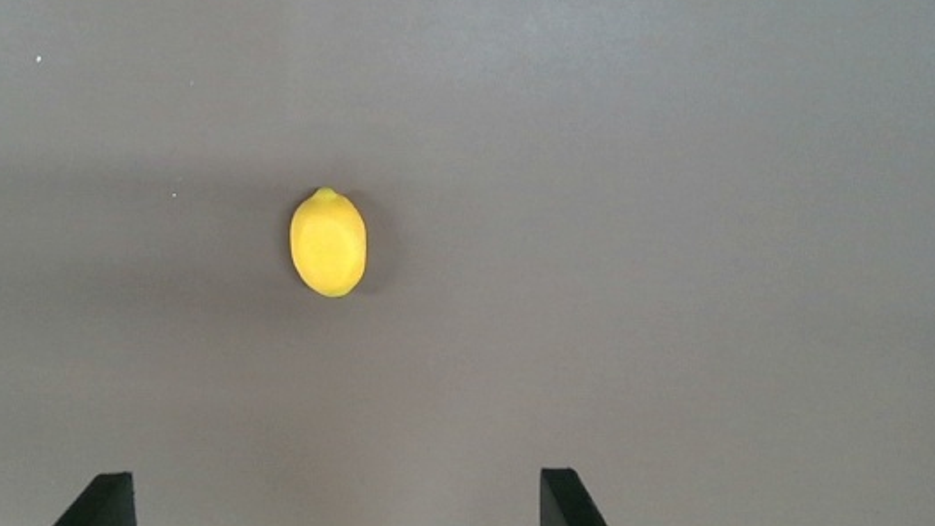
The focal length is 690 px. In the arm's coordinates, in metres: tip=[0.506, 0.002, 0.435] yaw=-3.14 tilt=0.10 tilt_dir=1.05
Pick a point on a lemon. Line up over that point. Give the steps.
Lemon: at (329, 233)
Where the gripper would land: (389, 200)
Error right in the picture ≈ -0.048 m
Error up in the picture ≈ -0.020 m
Picture right, in the arm's axes = (cos(yaw), sin(yaw)) = (cos(-3.14), sin(-3.14)) = (-1.000, -0.002)
Picture up, in the arm's axes = (-sin(yaw), cos(yaw)) = (0.002, -1.000)
Move = error right × picture right + error up × picture up = -0.048 × (-1.000, -0.002) + (-0.020) × (0.002, -1.000) = (0.048, 0.020) m
Goal = tip + move = (0.506, 0.002) + (0.048, 0.020) = (0.554, 0.022) m
Length of the move = √(0.048² + 0.020²) = 0.052 m
Already lined up (within 0.02 m)? 0.052 ≥ 0.02, so no
